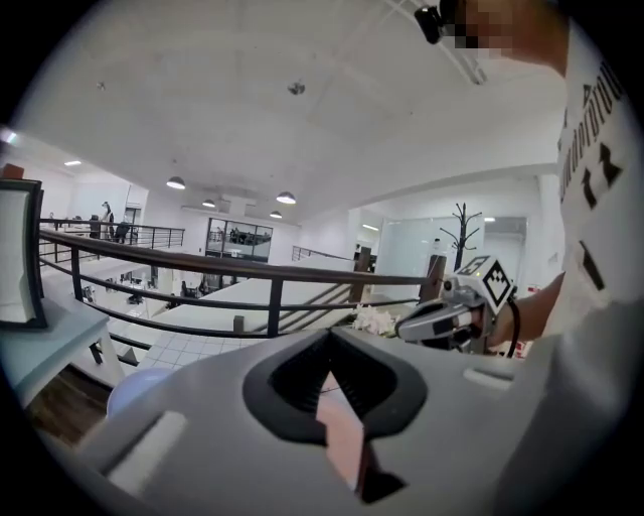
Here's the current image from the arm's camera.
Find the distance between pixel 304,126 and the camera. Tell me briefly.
2.49 meters from the camera.
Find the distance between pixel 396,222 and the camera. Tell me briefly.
I'd estimate 4.26 meters.
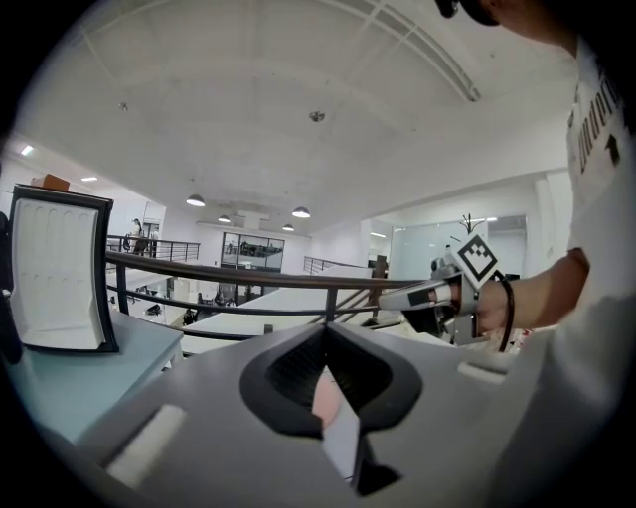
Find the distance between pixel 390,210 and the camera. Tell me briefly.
2.59 meters from the camera.
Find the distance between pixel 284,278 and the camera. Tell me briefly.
I'd estimate 0.81 meters.
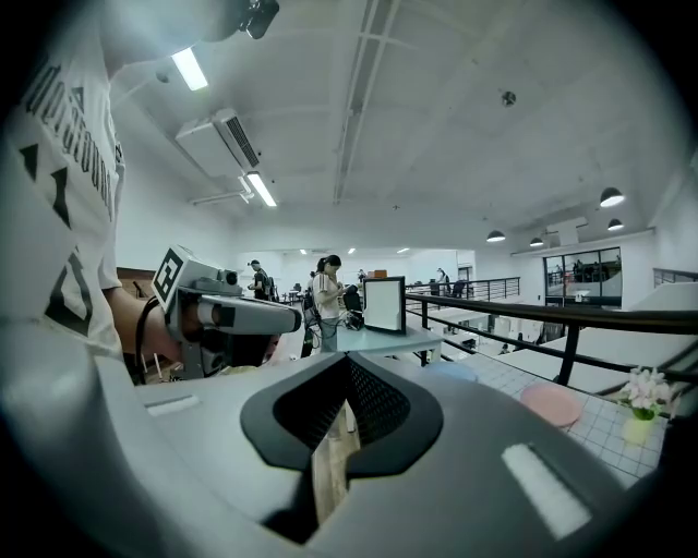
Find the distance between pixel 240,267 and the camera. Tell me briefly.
4.28 meters from the camera.
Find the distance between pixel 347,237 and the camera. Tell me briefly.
I'd estimate 4.31 meters.
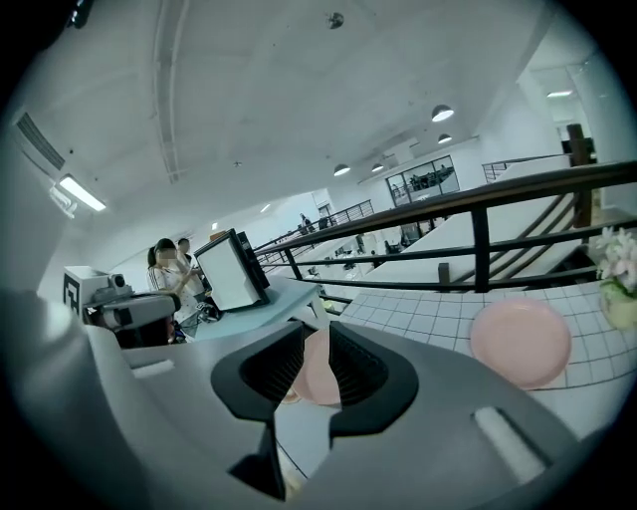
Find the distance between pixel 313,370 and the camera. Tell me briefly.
0.35 meters from the camera.
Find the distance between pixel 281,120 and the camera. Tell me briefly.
I'd estimate 2.63 meters.
